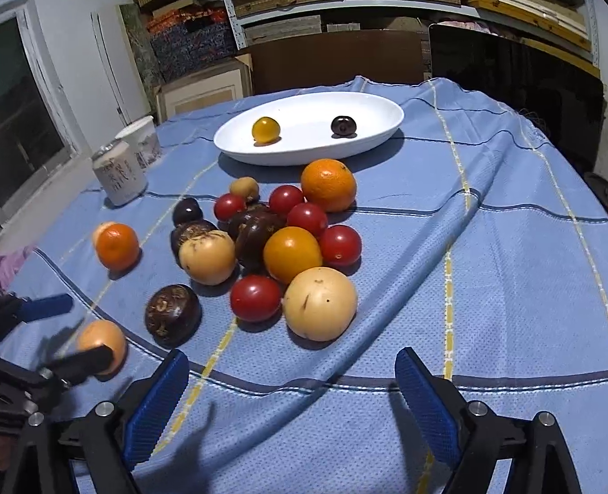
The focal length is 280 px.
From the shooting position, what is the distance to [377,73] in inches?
42.48

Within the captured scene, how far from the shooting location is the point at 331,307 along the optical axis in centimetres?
13.9

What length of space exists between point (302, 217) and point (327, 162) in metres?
0.056

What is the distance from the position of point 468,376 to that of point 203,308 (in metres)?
0.178

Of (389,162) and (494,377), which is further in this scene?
(389,162)

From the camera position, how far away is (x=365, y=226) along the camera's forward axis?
0.222 m

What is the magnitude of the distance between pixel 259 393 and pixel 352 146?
0.235 m

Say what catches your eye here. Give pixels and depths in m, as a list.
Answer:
- paper cup [141,142]: 0.378 m

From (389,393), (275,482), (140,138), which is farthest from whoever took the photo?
(140,138)

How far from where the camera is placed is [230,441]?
0.110 metres

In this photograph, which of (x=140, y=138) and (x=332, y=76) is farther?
(x=332, y=76)

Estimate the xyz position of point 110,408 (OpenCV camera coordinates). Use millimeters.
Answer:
(-58, 47, 57)

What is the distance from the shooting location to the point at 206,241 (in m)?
0.179

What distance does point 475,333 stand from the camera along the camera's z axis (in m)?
0.136

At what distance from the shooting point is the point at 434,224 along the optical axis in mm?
187

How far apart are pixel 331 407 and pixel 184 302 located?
0.372 ft

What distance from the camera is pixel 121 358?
15.4 cm

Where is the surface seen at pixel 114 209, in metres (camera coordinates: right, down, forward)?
(-0.279, -0.063, 0.341)
